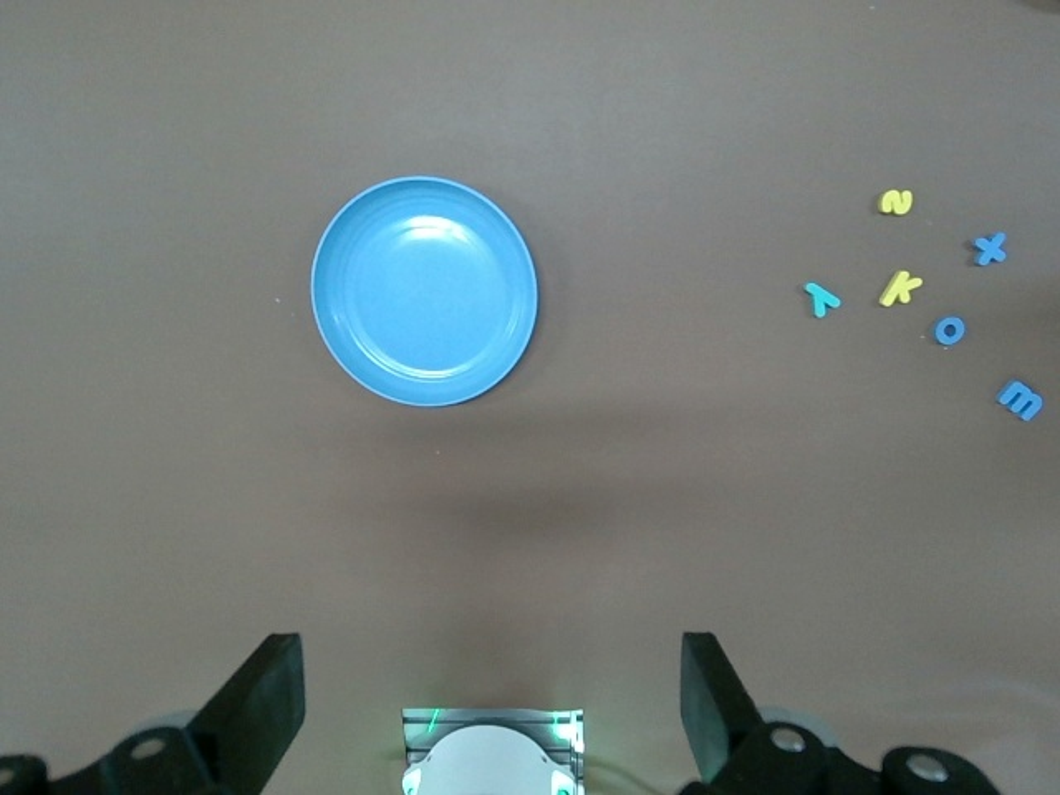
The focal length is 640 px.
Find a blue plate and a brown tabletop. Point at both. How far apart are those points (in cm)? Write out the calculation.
Blue plate: at (426, 293), depth ≈ 57.0 cm
Brown tabletop: at (663, 530), depth ≈ 62.6 cm
Gap in the image plane ≈ 31.3 cm
Depth gap = 62.6 - 57.0 = 5.6 cm
Total distance = √(gap in the image plane² + depth gap²) = √(31.3² + 5.6²) = 31.8 cm
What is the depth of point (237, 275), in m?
0.579
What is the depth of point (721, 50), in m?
0.523
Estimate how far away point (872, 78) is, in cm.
52.5
